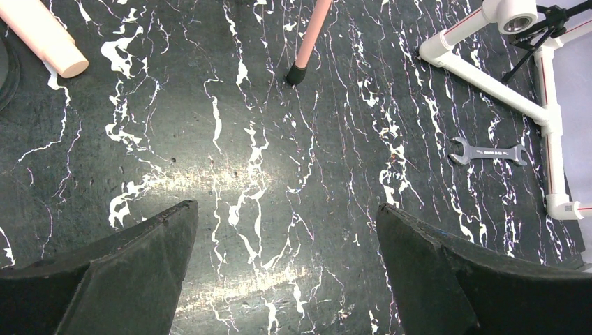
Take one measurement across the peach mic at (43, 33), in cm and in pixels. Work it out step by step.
Physical size ≈ 3.2 cm
Edges: (29, 48), (57, 20)
Size in pixels = √((57 − 29)² + (48 − 20)²) = 40 px
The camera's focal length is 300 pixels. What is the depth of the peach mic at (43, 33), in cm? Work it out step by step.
Distance from the camera = focal length × physical size ÷ size in pixels = 300 × 3.2 ÷ 40 = 24.0 cm
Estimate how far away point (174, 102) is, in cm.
30.8
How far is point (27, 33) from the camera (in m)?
0.24
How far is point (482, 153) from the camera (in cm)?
52.4
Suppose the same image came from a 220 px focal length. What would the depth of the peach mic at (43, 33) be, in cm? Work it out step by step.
Distance from the camera = focal length × physical size ÷ size in pixels = 220 × 3.2 ÷ 40 = 17.6 cm
